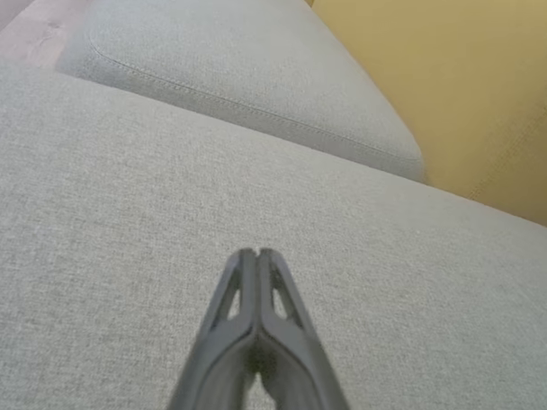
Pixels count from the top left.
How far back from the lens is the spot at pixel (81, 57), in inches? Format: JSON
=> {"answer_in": 21.0}
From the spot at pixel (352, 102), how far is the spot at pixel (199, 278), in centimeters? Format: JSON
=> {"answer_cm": 52.8}
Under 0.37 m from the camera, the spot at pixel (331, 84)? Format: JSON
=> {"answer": false}
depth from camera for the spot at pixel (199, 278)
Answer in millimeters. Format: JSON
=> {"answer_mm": 226}
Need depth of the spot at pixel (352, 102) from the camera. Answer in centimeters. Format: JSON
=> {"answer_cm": 68.9}
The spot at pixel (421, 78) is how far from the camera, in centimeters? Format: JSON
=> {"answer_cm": 84.5}
